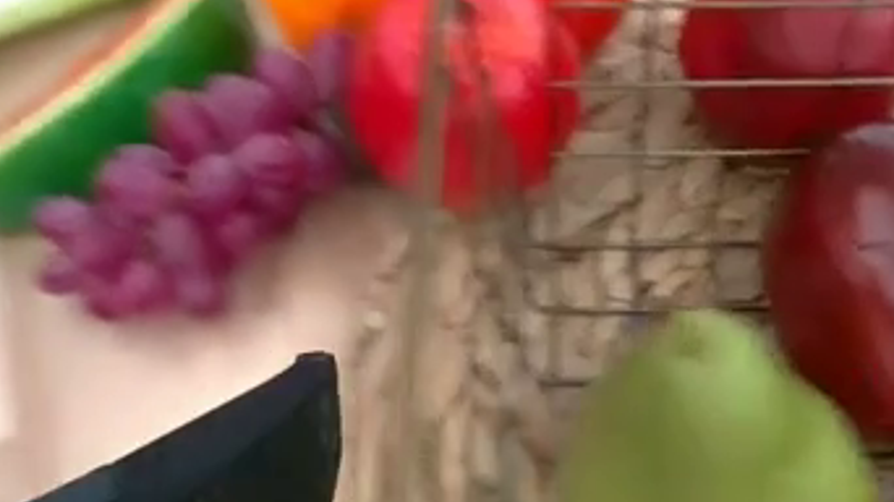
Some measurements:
Prompt: Relative to the gripper, is the watermelon slice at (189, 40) on the left? Answer yes or no.
Response: yes

Prompt: In the gripper frame, where vertically is the watermelon slice compared with the gripper's line of pointing? Reply in plain English.
Response: Estimate: 0.6 in up.

Prompt: Distance from the jaw tips to the watermelon slice along the approach axis? Reply in plain English.
Response: 8.9 in forward.

